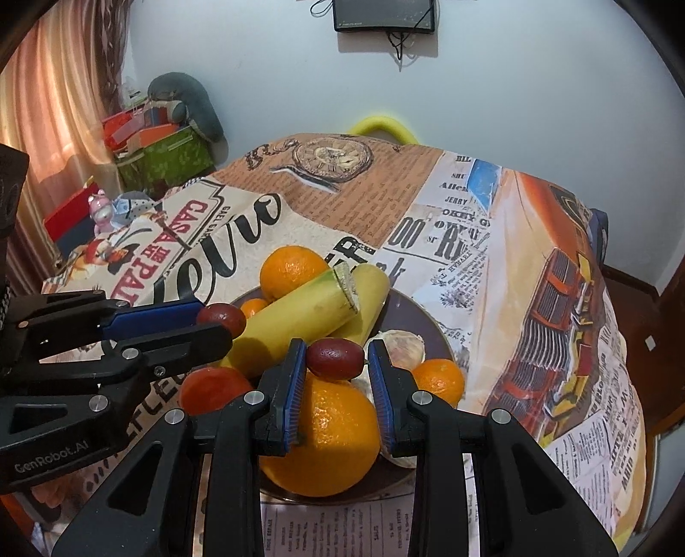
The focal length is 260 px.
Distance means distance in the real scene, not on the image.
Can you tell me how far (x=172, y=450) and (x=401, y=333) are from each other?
0.570 ft

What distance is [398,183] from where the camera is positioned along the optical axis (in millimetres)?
362

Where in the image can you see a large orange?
(326, 441)

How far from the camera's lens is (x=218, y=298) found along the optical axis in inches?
9.71

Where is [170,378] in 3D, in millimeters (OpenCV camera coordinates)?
(-136, 78, 178)

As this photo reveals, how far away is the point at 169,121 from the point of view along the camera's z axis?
39.99 inches

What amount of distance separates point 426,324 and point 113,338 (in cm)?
21.5

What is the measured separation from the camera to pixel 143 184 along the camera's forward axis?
1073 millimetres

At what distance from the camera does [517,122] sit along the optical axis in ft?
2.449

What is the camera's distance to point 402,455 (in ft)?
0.214

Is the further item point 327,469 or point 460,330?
point 460,330

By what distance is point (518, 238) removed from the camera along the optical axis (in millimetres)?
255

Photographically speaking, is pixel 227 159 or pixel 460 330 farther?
pixel 227 159

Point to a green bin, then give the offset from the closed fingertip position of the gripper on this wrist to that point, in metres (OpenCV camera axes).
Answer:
[167,158], offset (-0.865, -0.682, 0.926)

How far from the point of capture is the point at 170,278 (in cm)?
23.8

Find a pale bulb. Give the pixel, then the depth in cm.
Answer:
(403, 348), 18.5 cm

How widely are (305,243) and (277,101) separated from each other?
1148 mm

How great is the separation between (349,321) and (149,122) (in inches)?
59.15

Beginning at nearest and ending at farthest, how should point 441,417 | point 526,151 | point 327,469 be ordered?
point 441,417
point 327,469
point 526,151

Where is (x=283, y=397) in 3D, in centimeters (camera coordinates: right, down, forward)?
(-1.7, 3.7, 7.9)
